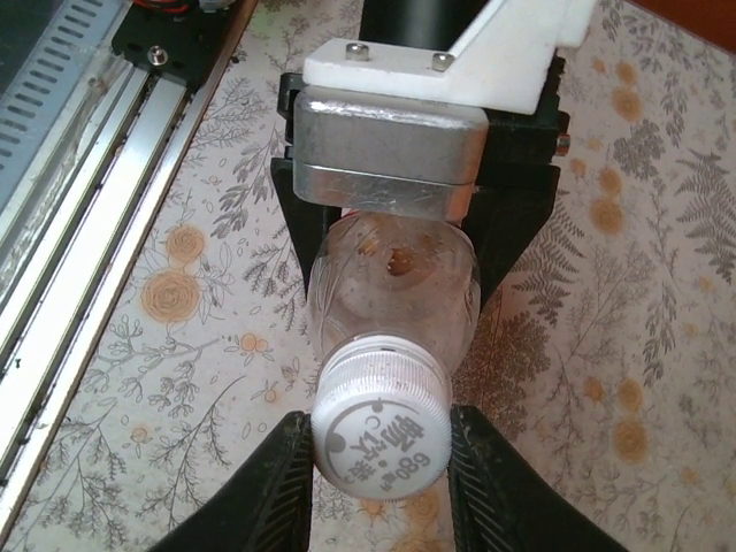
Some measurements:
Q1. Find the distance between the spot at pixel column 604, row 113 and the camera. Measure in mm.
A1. 483

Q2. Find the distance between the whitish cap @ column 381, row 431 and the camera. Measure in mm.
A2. 87

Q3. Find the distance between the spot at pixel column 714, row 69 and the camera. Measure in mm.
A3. 550

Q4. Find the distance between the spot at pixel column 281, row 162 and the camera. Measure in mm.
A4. 156

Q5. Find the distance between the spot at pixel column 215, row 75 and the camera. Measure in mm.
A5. 371

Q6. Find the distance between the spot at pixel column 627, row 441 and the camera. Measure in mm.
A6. 395

